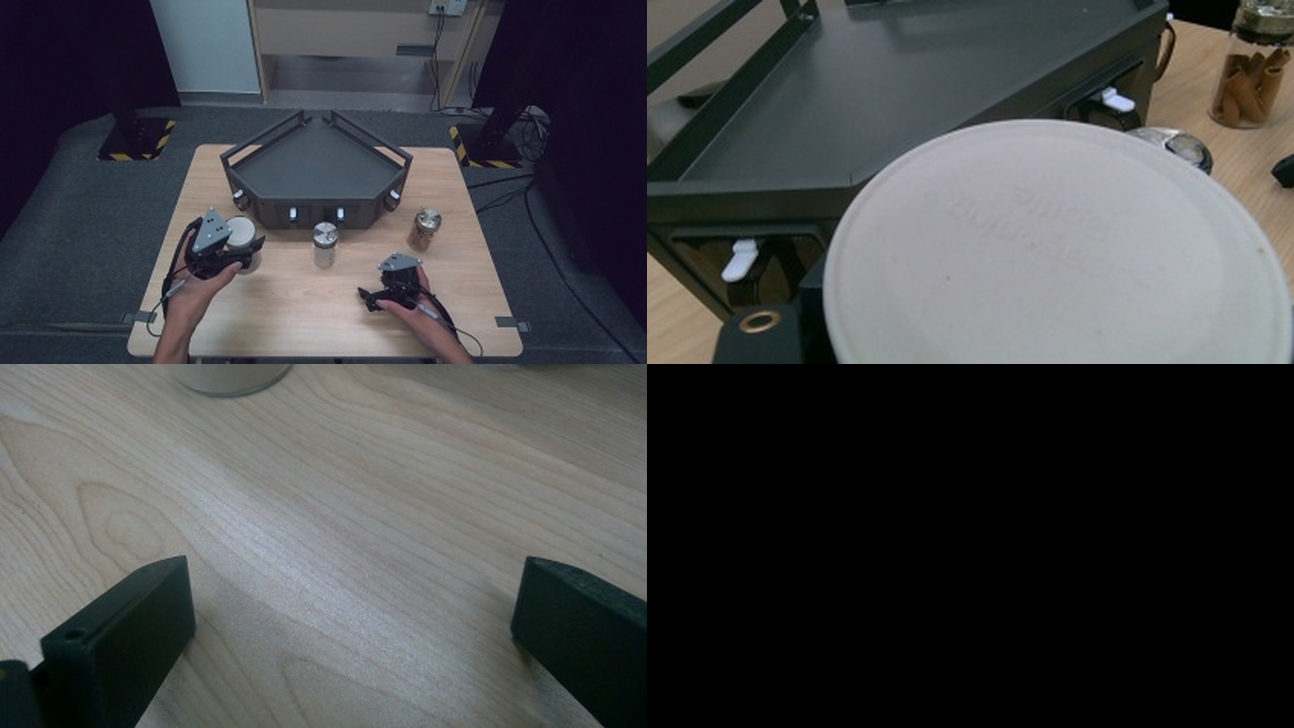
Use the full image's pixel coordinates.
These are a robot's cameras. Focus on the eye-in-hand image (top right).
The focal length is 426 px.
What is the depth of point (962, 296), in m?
0.069
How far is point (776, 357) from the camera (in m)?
0.065
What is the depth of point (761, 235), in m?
0.217
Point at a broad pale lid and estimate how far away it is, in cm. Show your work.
Pixel: (1058, 290)
Opposite edges: (823, 283), (1287, 283)
Span in the image = 1287 - 823 = 464 px
Real span ~ 7.6 cm
Depth = focal length * real span / span in the image = 426 * 7.6 / 464 = 7.0 cm
